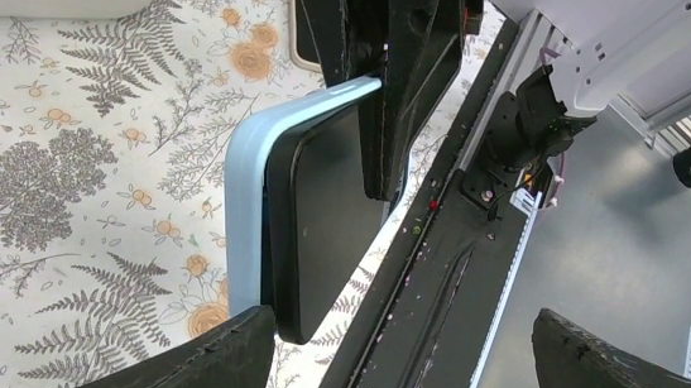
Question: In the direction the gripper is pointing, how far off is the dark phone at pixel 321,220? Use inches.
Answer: 1.1 in in the pointing direction.

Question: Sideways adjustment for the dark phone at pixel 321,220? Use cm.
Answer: It comes to 2.5 cm to the left.

